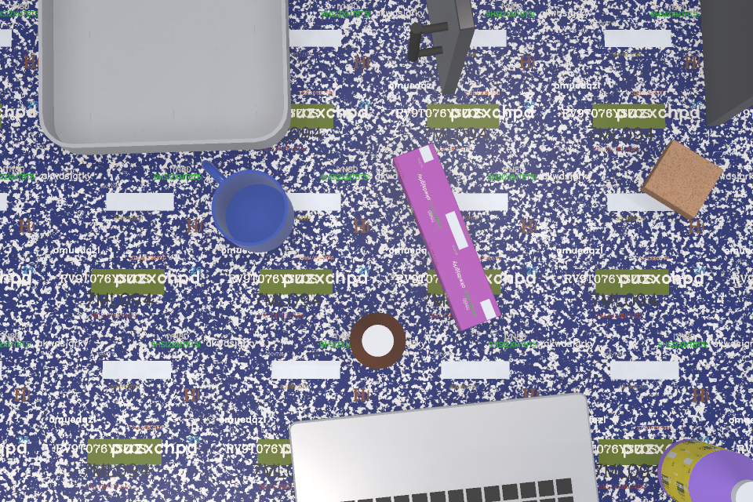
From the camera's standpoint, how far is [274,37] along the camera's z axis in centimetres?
115.8

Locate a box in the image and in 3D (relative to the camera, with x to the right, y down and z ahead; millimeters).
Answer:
[682, 180], at (325, -76, 1125)

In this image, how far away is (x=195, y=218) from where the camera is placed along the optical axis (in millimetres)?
1144

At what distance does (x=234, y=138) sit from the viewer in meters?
1.148

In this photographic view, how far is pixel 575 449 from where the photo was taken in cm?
111.2

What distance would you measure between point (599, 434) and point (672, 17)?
1.516 feet

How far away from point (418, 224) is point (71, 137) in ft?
1.276

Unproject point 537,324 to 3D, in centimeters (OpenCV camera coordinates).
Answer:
(17.3, 7.9, 113.5)

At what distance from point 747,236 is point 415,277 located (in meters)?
0.362

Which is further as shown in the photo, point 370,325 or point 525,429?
point 525,429

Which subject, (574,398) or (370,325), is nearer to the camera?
(370,325)

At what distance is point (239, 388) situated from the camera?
1129 mm

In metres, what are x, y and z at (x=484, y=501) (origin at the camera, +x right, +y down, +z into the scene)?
(0.113, 0.263, 1.107)

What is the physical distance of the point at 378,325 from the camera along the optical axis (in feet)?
3.272

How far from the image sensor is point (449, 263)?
110.1 centimetres

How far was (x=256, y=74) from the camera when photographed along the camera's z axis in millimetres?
1154

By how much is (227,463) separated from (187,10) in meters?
0.493
